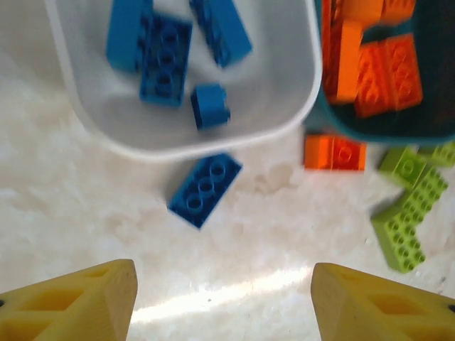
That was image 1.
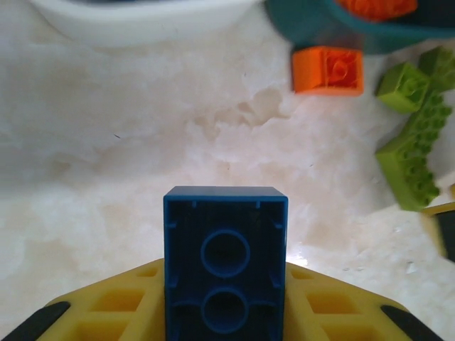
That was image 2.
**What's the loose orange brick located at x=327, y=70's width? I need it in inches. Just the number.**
1.4

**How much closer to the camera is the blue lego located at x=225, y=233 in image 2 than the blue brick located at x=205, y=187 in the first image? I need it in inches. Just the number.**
5.9

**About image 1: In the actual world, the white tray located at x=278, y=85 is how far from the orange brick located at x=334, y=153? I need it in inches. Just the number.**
3.2

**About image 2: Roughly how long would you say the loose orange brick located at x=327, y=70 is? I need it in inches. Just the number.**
2.3

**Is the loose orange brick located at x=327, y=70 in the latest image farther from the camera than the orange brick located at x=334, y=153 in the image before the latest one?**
No

